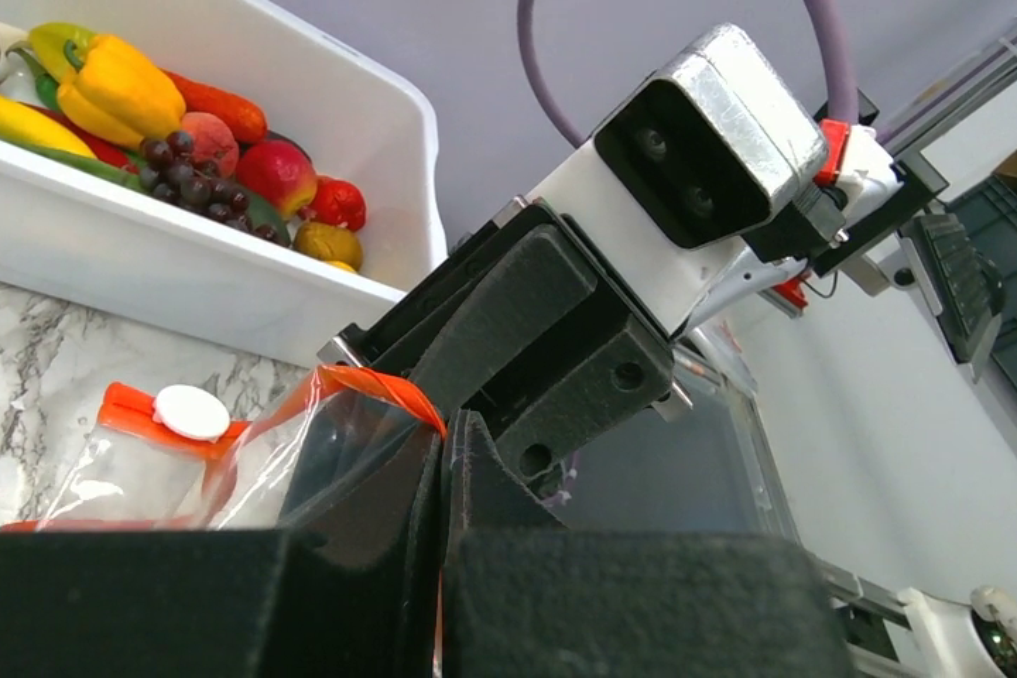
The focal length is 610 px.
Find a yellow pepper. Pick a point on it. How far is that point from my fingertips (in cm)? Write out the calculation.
Where the fingertips would meet: pixel (449, 423), depth ≈ 14.9 cm
Yellow pepper: pixel (122, 102), depth ≈ 47.6 cm
Ahead = object depth - fingertip depth = 47.6 - 14.9 = 32.7 cm
Right of the fingertips ≈ -27.3 cm
Down from the fingertips ≈ -21.0 cm
Total distance = sqrt(ahead^2 + right^2 + down^2) = sqrt(32.7^2 + (-27.3)^2 + (-21.0)^2) = 47.5 cm
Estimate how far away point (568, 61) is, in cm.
63.6
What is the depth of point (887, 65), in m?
0.648
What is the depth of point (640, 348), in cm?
15.6
